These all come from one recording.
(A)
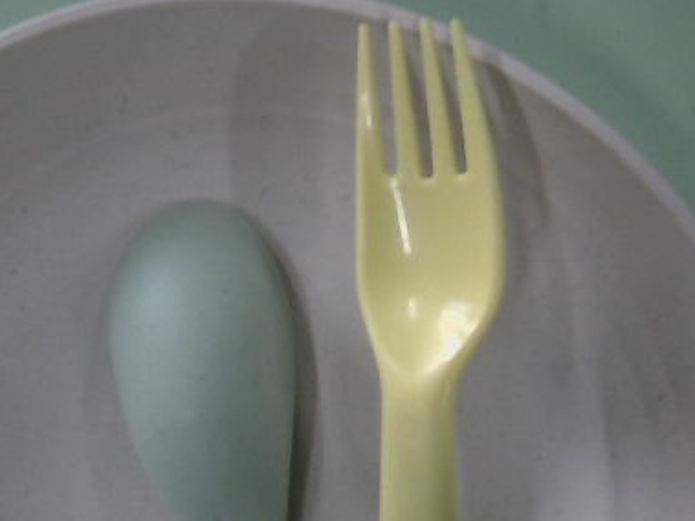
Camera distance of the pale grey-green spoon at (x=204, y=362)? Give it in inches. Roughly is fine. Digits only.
6
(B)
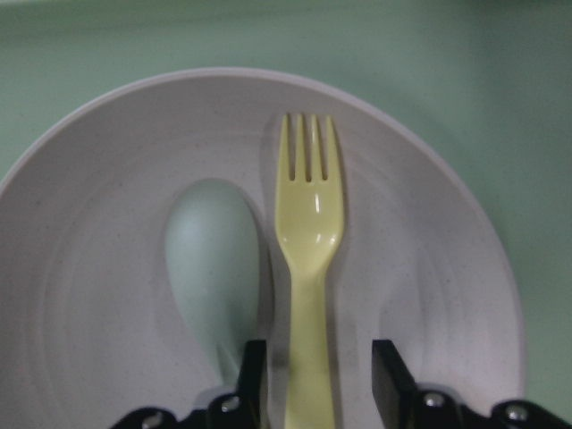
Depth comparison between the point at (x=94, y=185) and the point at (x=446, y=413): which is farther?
point at (x=94, y=185)
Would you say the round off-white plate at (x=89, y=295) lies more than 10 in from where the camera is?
no
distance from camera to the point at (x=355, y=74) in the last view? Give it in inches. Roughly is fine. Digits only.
6
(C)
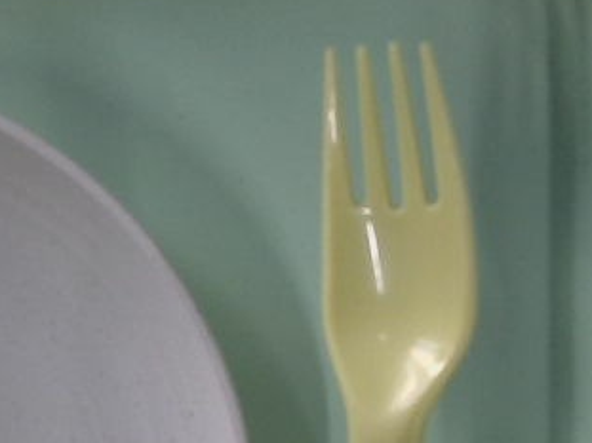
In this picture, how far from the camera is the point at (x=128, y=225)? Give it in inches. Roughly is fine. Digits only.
7
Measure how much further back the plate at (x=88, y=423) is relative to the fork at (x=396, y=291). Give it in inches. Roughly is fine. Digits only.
2
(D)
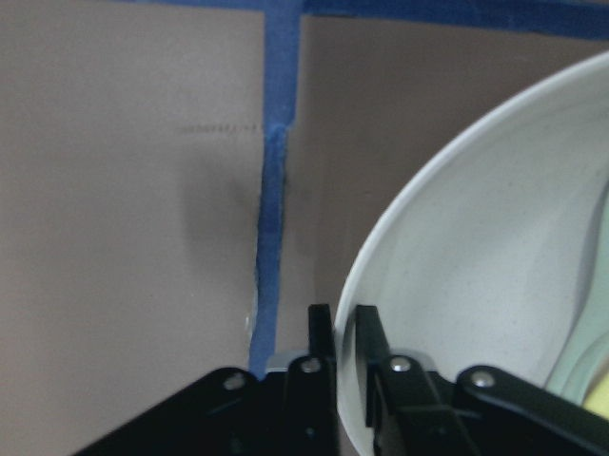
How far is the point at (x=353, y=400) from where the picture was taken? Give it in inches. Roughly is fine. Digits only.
6
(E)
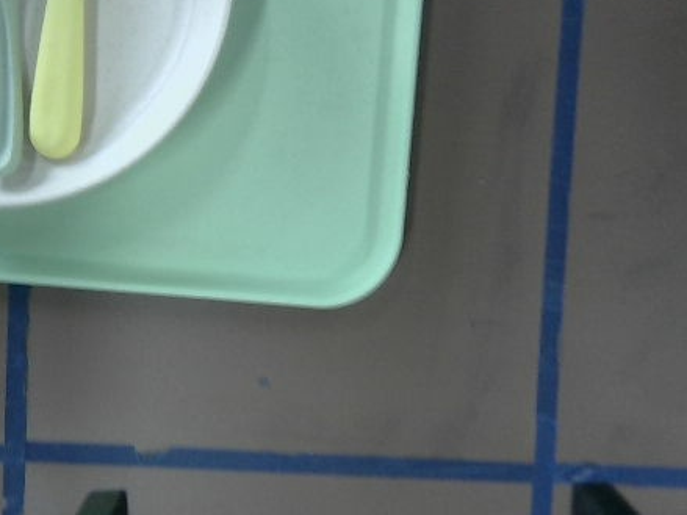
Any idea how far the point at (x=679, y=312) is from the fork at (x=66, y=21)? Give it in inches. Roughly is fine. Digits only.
12
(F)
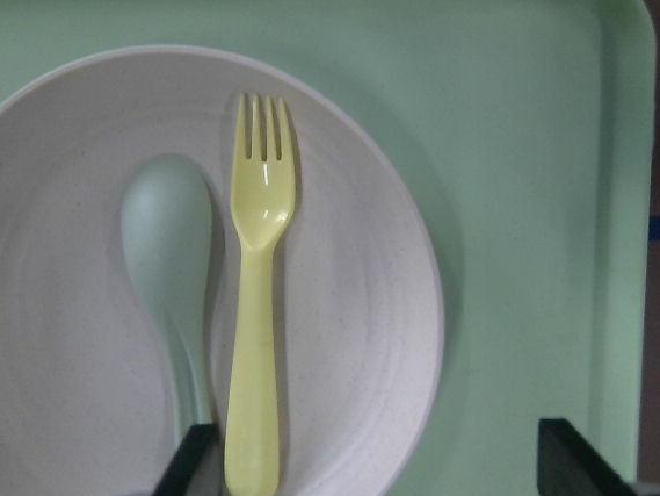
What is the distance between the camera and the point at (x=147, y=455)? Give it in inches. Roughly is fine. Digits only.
9
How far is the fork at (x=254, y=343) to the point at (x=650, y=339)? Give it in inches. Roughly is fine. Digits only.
6
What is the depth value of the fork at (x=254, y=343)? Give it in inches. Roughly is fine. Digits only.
8
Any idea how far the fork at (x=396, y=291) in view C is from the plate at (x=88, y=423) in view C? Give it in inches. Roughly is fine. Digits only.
4
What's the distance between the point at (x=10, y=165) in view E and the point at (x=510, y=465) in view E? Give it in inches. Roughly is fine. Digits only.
10
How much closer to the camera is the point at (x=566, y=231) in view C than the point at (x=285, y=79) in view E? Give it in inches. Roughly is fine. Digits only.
5
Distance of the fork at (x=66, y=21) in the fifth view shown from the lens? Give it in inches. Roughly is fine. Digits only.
12
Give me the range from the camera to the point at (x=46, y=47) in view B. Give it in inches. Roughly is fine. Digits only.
6
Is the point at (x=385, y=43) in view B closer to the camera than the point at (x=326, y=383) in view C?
yes
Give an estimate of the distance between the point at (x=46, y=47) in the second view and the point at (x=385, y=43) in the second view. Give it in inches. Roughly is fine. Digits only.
5
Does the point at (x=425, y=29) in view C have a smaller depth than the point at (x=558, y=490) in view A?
no
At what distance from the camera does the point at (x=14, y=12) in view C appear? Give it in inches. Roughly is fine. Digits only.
9
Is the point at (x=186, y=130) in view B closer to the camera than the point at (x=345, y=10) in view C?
yes
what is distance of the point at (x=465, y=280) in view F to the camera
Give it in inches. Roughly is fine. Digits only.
9
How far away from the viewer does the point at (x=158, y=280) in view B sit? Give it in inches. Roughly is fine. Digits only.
6
